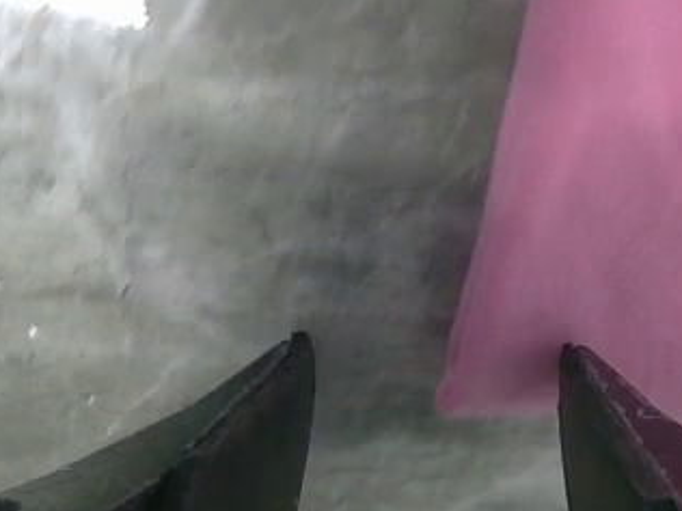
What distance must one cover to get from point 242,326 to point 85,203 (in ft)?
0.11

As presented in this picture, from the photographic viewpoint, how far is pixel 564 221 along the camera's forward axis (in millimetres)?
141

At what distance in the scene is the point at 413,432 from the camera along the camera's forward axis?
0.538ft

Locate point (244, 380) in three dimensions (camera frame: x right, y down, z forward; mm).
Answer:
(-13, 18, 124)

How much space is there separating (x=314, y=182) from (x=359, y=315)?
27mm

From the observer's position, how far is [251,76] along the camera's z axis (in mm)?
129

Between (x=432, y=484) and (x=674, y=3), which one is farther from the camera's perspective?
(x=432, y=484)

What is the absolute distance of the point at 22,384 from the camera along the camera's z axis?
15.7cm

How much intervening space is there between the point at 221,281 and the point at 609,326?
0.07m

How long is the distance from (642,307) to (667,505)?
0.08 m

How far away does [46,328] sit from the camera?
0.495 ft

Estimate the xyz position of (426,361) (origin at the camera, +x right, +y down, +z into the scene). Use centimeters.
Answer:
(1.6, 2.0, 15.6)

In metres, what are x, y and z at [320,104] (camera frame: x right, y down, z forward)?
(-0.003, -0.023, 0.131)

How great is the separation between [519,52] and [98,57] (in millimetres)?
62

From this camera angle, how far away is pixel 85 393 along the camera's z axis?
158 mm

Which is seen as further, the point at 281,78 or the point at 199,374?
the point at 199,374

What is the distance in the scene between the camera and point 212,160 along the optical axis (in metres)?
0.14

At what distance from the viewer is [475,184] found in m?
0.14

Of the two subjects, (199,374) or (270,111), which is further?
(199,374)

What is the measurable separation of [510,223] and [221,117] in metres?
0.05

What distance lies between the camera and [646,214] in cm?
13.9
